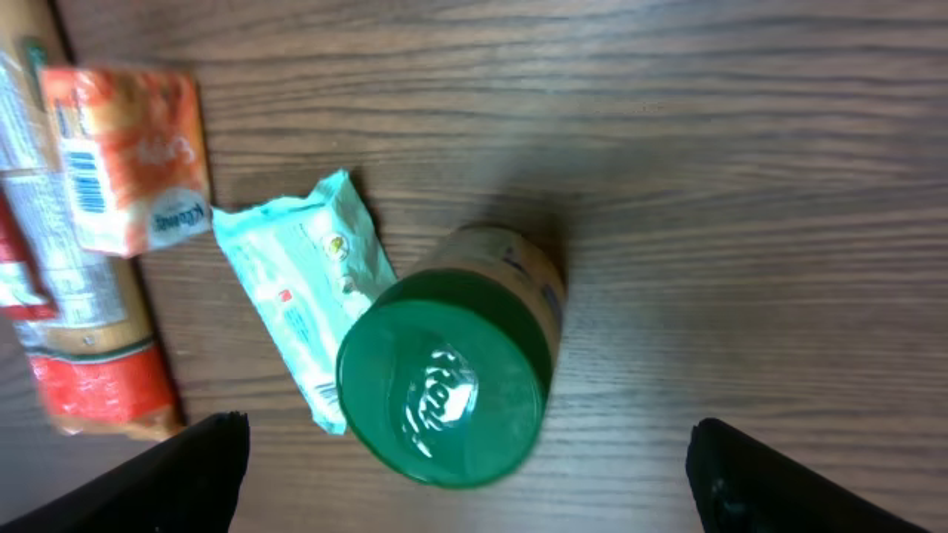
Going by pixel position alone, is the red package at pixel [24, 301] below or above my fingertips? In the image, the red package at pixel [24, 301] is above the fingertips.
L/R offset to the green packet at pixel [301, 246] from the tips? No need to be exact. Just about 7 cm left.
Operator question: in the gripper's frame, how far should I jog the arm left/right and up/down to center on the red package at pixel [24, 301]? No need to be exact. It's 23 cm left and 5 cm down.
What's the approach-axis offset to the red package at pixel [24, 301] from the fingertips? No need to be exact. 14 cm along the approach axis.
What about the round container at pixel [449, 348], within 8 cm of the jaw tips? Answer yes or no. Yes
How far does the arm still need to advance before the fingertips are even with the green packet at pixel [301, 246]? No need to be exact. Approx. 12 cm.
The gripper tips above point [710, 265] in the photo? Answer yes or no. No.
